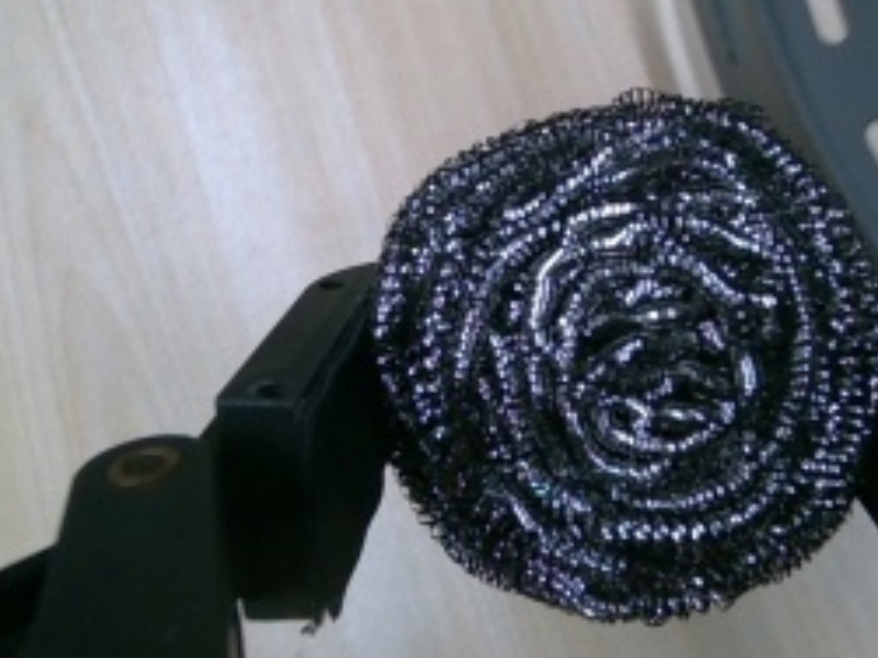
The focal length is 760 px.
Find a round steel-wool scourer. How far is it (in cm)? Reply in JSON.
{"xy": [631, 313], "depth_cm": 6.3}
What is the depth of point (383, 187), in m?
0.19
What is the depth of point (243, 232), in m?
0.19
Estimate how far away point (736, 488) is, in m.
0.06
